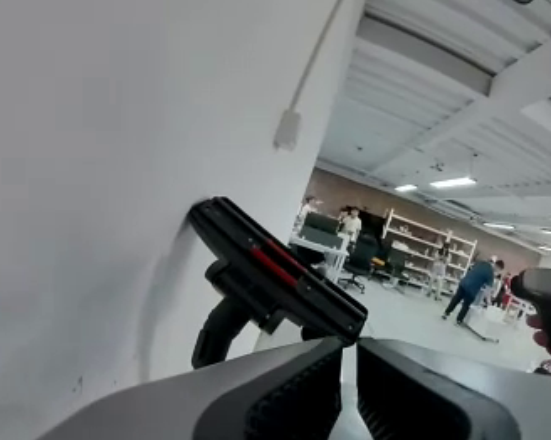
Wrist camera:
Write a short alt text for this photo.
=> Tilted gripper view of a white wall and busy workspace
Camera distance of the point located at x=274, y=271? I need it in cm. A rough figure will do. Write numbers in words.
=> thirty centimetres
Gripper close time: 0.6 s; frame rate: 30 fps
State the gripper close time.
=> 0.6 s
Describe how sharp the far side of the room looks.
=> Soft and low in detail
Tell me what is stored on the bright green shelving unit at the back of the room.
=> The shelving is white, not green; its contents are unclear.
